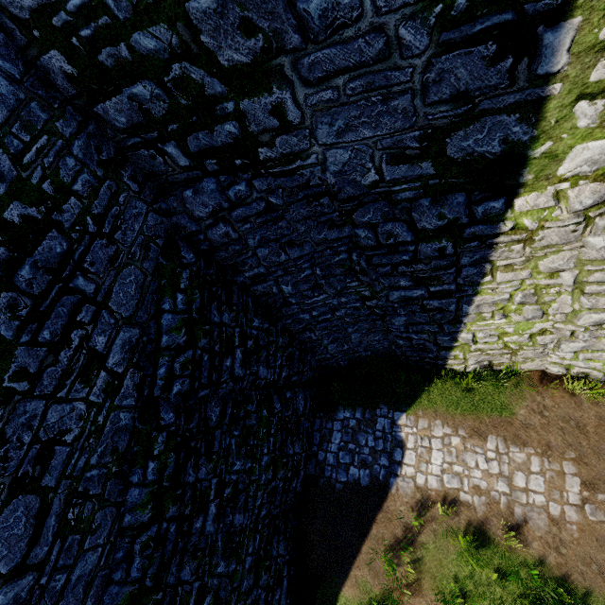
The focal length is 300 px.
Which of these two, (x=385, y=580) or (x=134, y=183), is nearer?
(x=134, y=183)

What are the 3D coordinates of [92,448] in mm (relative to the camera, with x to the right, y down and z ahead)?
(-3286, 2282, 4727)

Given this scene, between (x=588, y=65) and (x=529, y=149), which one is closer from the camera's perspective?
(x=588, y=65)

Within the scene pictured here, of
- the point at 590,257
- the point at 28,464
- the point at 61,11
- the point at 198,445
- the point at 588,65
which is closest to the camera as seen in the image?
the point at 588,65

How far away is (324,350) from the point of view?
9000 millimetres

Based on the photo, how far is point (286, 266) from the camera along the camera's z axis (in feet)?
21.8

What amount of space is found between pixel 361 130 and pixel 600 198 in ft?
11.3

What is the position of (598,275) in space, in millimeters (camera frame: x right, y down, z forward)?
(4971, -452, 5074)

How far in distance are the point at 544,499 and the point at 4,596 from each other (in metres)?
9.74

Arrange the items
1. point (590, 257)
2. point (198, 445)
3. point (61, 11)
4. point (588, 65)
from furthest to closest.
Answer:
point (198, 445), point (590, 257), point (61, 11), point (588, 65)

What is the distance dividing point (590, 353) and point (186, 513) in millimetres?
9243

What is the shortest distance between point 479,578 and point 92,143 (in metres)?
11.5

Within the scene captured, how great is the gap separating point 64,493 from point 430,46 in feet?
24.0

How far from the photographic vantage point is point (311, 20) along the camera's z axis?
3086 mm

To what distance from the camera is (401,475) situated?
26.5ft

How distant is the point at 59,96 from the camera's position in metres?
4.33

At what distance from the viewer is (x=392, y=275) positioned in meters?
6.36

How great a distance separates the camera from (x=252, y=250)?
6.36 m

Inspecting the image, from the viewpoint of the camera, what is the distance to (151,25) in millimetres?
3396

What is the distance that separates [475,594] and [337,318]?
6.84 metres

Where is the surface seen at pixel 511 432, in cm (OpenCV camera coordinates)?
(525, 326, 758)

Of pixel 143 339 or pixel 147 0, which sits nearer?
pixel 147 0

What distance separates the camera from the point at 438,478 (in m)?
7.73
